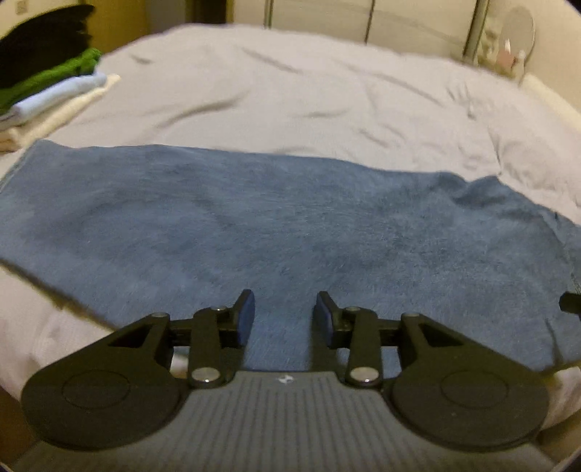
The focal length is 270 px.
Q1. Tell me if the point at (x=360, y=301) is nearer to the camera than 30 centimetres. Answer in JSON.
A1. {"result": true}

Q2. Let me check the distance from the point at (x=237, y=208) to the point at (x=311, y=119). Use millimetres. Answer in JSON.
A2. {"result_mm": 244}

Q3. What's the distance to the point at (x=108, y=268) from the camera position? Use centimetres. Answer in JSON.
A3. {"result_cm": 15.7}

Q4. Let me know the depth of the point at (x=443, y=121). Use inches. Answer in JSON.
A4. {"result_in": 18.6}

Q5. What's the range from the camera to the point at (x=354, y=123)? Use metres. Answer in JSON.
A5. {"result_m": 0.395}

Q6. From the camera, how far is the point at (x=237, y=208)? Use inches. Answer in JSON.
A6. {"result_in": 7.9}

